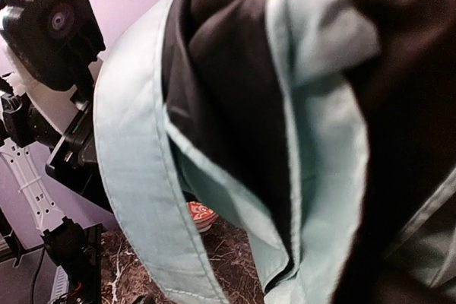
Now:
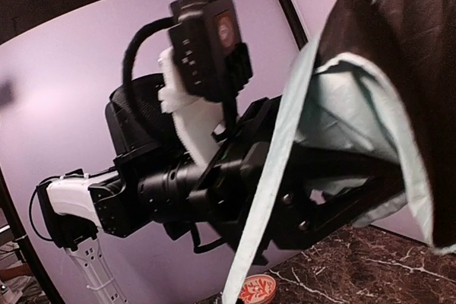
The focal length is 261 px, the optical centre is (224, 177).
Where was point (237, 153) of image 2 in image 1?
moved
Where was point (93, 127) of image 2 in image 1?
hidden
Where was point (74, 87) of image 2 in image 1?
out of view
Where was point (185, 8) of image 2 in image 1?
moved
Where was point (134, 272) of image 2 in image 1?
hidden
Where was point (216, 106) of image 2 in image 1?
moved
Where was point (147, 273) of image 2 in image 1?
hidden
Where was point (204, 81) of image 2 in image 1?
moved
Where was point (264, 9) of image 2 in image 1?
out of view
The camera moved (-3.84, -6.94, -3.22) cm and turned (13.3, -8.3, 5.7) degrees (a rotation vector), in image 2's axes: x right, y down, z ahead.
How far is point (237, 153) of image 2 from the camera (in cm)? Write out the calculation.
In image 1: it moved, so can't triangulate
Estimated depth ≈ 13.3 cm
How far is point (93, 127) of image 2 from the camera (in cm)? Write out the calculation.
In image 1: hidden, so can't triangulate
Estimated depth ≈ 62.8 cm
